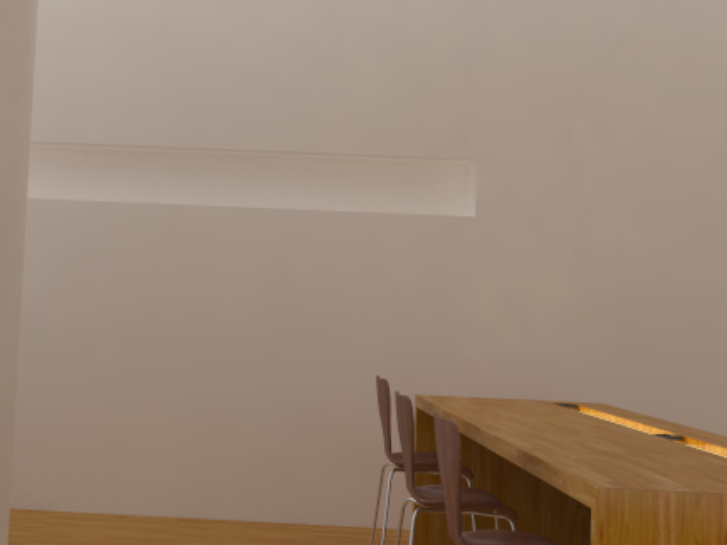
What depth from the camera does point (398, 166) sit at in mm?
6981

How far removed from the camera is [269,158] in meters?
6.94

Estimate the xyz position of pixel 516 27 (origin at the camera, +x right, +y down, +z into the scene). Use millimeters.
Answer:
(690, -1112, 6817)

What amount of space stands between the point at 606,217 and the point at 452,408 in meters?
1.74

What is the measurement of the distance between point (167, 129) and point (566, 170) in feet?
5.91

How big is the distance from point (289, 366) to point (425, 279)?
2.36 feet

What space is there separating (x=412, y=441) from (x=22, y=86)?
1.73m

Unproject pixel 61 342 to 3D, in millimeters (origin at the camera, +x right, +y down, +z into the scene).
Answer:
(-1349, 321, 6622)

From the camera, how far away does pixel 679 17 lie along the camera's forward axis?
6874mm

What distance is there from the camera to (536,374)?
22.3 feet

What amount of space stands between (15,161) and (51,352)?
192cm

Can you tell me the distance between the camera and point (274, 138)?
6.72 m

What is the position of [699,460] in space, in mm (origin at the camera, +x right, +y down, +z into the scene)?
(814, 454, 3856)

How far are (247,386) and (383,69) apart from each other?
5.10ft

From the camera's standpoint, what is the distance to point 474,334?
677 centimetres

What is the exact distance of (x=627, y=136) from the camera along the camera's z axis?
684cm

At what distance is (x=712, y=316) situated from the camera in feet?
22.5

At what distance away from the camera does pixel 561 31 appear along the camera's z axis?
269 inches
